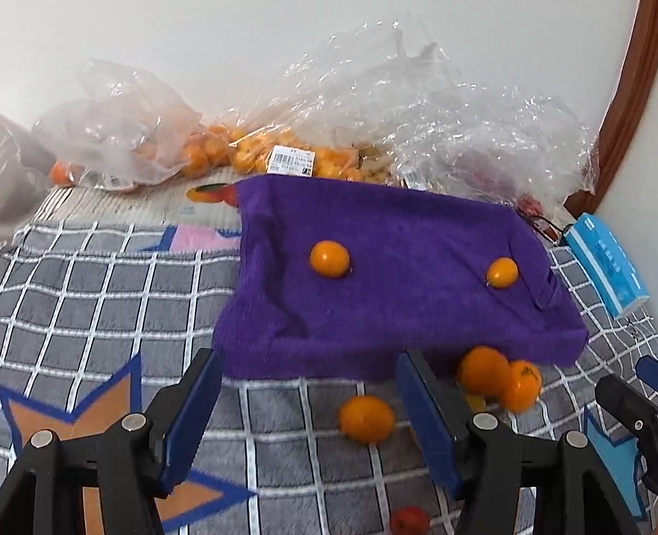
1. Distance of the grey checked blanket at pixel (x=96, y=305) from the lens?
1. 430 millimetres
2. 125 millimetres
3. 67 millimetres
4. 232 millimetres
4.
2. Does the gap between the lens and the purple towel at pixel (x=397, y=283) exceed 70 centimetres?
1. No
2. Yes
1.
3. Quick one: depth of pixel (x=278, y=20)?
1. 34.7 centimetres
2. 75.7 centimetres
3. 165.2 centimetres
1.
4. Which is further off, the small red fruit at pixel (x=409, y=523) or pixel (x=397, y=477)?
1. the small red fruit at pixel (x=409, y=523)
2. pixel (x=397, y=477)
2.
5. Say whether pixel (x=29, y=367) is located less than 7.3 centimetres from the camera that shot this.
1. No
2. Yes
1.
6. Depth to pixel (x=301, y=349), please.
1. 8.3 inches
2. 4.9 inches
1.
